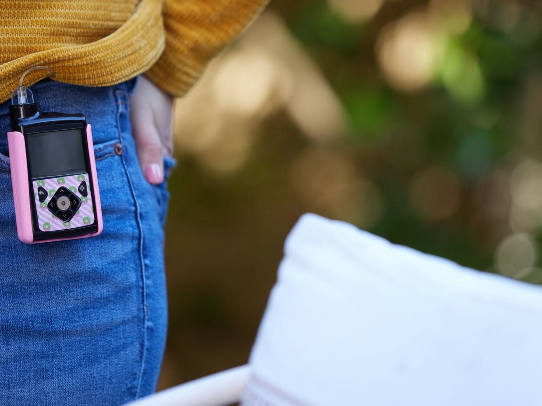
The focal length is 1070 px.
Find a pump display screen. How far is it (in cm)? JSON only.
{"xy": [56, 153], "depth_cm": 68.3}
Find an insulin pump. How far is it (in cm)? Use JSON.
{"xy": [52, 172], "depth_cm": 68.1}
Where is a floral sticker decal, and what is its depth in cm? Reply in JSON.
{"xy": [72, 187], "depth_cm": 68.5}
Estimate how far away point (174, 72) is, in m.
0.816
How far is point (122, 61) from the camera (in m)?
0.728
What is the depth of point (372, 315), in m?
0.663
